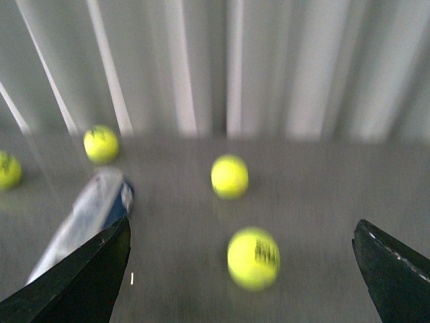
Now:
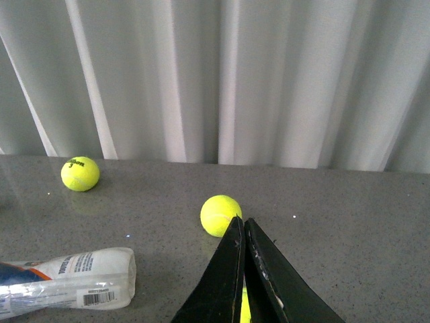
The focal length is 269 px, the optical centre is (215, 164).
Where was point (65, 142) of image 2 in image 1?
[84, 116]
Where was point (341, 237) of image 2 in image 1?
[339, 198]
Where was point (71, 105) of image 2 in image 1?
[89, 81]
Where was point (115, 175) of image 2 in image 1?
[132, 146]
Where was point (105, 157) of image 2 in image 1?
[122, 130]
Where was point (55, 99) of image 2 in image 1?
[75, 75]
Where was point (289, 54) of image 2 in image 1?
[294, 28]
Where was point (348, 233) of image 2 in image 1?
[345, 194]
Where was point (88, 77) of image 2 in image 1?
[105, 53]
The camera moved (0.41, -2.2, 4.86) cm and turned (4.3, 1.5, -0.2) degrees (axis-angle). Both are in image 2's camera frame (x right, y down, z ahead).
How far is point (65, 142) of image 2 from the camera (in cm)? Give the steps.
Match in image 1: (84, 116)
Lens distortion: small
Without the rotation = (84, 116) rotated by (-4.3, -1.5, 0.2) degrees = (77, 136)
Parallax in x = 77 - 65 = 12 px
Pixels from centre = 77 - 215 = -138 px
Depth = (focal length × move right - pixels from centre × move ahead) / parallax = (269 × 0.41 - (-138) × 4.86) / 12 = (110.29 - (-670.68)) / 12 = 780.97 / 12 = 65.1 cm
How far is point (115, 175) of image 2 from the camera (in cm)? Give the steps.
Match in image 1: (132, 146)
Lens distortion: small
Without the rotation = (132, 146) rotated by (-4.3, -1.5, 0.2) degrees = (124, 166)
Parallax in x = 124 - 115 = 9 px, too small to triangulate
Estimated depth ≈ 60.2 cm
